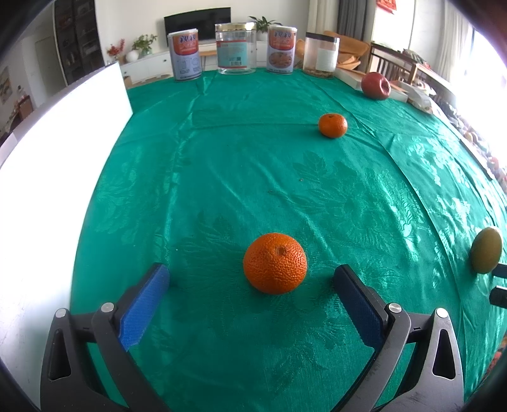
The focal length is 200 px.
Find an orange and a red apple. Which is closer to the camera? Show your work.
Orange: at (275, 259), depth ~ 9.2 cm
Red apple: at (375, 86), depth ~ 28.4 cm
Depths: 9.2 < 28.4
Closer to the camera: orange
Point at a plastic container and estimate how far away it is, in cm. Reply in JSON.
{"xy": [236, 48], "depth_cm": 30.5}
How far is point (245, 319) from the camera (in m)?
0.097
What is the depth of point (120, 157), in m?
0.182
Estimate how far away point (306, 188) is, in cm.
15.5
